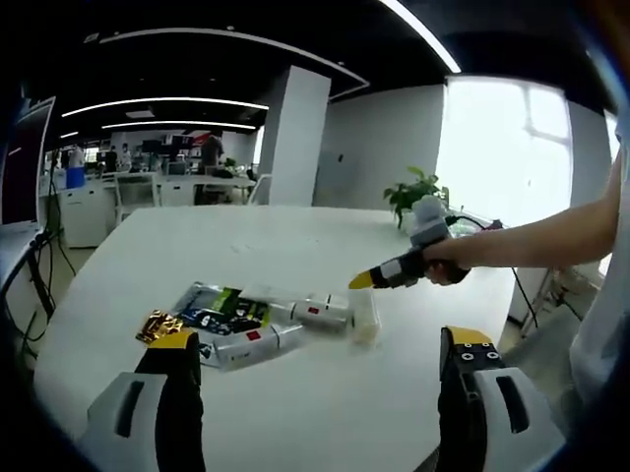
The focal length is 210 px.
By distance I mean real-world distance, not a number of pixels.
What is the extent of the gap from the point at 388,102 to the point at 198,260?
3325 millimetres

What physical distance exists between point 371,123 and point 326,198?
1.58 meters

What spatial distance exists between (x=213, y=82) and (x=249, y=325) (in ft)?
14.80

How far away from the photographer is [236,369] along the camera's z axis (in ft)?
0.66

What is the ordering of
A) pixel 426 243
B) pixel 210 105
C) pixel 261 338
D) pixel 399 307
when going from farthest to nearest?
pixel 210 105, pixel 399 307, pixel 426 243, pixel 261 338

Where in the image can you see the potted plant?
(418, 194)

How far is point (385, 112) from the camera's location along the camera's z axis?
2690 mm

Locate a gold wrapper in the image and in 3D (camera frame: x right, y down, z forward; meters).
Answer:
[157,324], at (-0.237, 0.131, 0.215)

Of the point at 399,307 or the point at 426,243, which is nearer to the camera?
the point at 426,243

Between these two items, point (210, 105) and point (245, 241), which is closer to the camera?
point (245, 241)

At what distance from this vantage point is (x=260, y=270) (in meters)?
0.45

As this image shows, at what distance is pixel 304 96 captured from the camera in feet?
8.37

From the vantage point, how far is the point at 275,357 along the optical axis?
23.5cm

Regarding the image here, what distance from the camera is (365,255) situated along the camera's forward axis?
0.64m

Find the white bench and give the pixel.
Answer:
(128,265)

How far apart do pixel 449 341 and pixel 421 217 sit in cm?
24.7

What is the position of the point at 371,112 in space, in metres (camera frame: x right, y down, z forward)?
(0.838, -2.001, 2.890)

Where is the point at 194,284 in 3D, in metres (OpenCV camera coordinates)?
(-0.242, 0.094, 0.342)

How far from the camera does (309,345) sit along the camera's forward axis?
266 millimetres

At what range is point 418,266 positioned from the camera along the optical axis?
284mm
